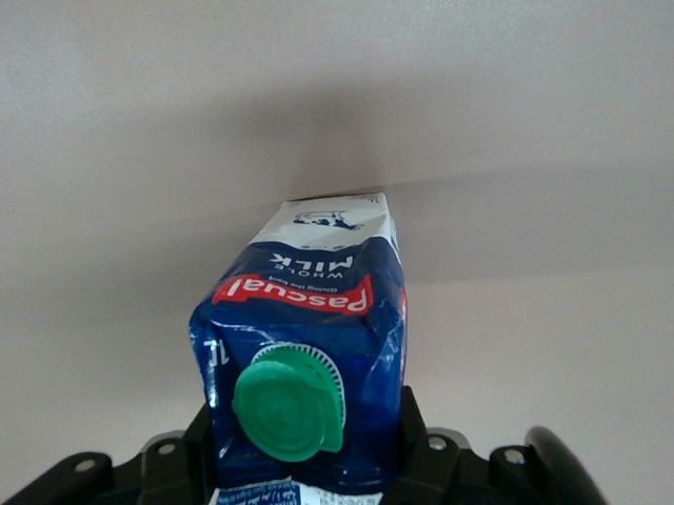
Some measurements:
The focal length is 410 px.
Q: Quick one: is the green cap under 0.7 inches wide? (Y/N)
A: N
